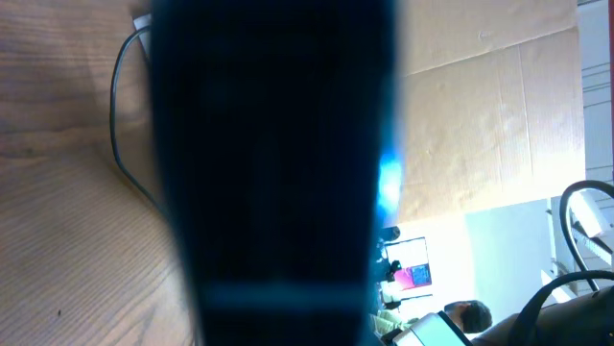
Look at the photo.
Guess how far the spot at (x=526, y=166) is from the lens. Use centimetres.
82.0 centimetres, roughly.
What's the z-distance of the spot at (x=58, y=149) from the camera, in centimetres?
It's about 27.4 centimetres away.
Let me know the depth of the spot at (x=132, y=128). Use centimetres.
37.1 centimetres, roughly.
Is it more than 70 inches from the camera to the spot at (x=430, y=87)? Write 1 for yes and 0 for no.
0
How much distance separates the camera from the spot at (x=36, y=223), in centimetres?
About 24.2 centimetres.
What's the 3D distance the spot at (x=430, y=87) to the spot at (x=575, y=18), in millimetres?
Just about 332 millimetres.
